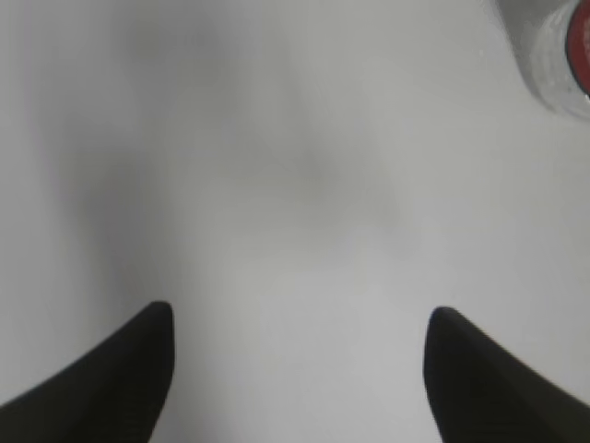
straight-line distance the spot at pixel 30,94 to the bottle at 562,51 (inches):
10.2
viewer distance to the bottle at 562,51 (inches):
8.3
depth reading for the spot at pixel 206,30 (inches):
9.1
